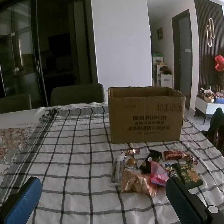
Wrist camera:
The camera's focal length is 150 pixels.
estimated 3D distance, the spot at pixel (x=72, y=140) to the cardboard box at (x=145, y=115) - 25.9 cm
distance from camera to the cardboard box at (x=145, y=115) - 43.2 cm
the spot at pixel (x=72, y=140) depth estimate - 50.0 cm
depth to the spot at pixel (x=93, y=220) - 21.9 cm
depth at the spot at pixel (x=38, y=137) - 54.0 cm
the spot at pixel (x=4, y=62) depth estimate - 160.6 cm
